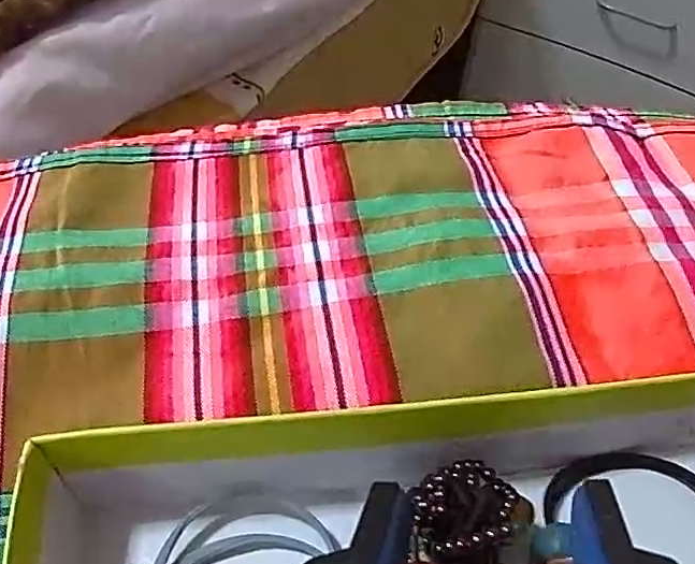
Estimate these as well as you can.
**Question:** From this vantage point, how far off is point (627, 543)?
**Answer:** 9.1 centimeters.

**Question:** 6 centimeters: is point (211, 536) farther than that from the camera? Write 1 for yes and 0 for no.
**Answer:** 1

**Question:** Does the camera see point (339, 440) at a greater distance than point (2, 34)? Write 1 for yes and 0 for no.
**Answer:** 0

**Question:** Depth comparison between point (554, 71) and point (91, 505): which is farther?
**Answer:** Point (554, 71).

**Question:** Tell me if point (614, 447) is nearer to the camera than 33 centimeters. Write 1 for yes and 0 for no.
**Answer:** 1

